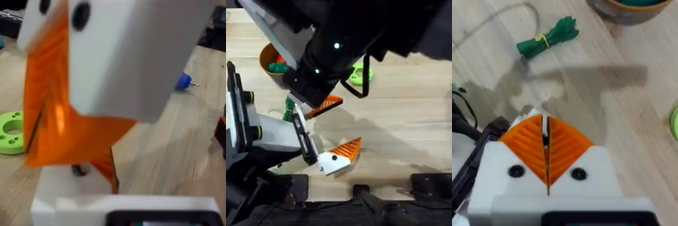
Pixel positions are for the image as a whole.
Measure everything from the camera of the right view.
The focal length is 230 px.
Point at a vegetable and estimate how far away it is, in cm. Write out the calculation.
Position in the image: (549, 37)
Opposite edges: (518, 50), (576, 24)
Size in the image = √((576 − 518)² + (50 − 24)²) = 64 px
Real size ≈ 9.7 cm
Depth = focal length × real size / size in the image = 230 × 9.7 / 64 = 34.9 cm
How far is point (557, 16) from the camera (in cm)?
37.0
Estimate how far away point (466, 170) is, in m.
0.213
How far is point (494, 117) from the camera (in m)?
0.409
